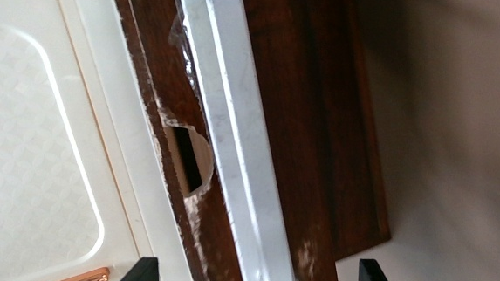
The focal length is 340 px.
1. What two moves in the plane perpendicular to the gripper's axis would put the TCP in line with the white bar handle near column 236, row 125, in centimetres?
Shift 1.0 cm left and 5.8 cm up.
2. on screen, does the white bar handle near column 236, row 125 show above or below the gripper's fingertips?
The white bar handle near column 236, row 125 appears above the gripper's fingertips in the photo.
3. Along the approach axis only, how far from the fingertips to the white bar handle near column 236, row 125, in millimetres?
13 mm.
